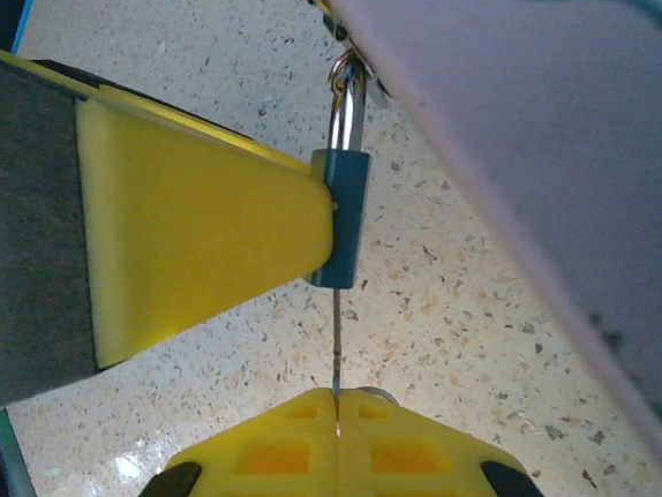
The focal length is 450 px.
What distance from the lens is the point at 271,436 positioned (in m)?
0.072

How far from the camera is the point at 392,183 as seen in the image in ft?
0.515

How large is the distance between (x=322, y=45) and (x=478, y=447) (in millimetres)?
170

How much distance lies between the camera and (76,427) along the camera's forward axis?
0.903 ft

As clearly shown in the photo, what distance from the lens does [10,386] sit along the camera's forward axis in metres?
0.060

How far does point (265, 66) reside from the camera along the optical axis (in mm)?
212

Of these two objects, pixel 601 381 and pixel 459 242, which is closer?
pixel 601 381

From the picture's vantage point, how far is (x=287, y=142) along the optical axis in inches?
7.64

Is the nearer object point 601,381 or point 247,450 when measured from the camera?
point 247,450

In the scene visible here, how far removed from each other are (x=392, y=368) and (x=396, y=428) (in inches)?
2.91

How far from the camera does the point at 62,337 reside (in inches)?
2.32

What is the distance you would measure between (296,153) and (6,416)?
33.4 cm

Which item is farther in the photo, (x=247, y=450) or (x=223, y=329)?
(x=223, y=329)

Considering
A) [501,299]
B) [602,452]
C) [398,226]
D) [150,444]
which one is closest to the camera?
[602,452]

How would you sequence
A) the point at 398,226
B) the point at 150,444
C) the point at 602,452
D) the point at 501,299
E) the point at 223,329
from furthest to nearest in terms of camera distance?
the point at 150,444 > the point at 223,329 > the point at 398,226 > the point at 501,299 > the point at 602,452

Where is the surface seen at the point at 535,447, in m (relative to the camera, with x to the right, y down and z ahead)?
(0.053, 0.052, 0.116)

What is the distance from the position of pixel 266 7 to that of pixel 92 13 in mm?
236

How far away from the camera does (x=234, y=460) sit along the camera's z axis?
0.216 feet

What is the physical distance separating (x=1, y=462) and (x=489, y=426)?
1.253ft

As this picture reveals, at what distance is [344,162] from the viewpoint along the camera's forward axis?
77 mm

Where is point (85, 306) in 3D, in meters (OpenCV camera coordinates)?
(-0.032, 0.007, 0.058)

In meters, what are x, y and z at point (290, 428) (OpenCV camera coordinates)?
(-0.007, 0.030, 0.074)
